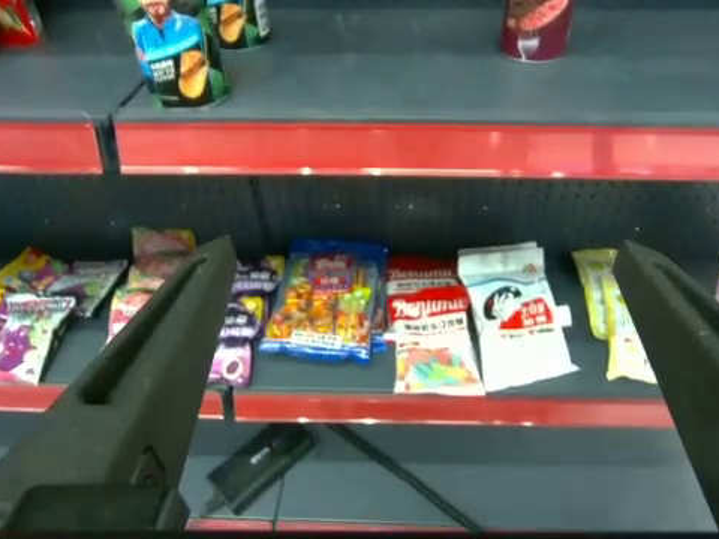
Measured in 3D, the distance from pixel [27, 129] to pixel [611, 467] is 109.4 cm.
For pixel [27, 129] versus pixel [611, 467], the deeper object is pixel [611, 467].
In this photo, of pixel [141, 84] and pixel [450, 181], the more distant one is pixel [450, 181].
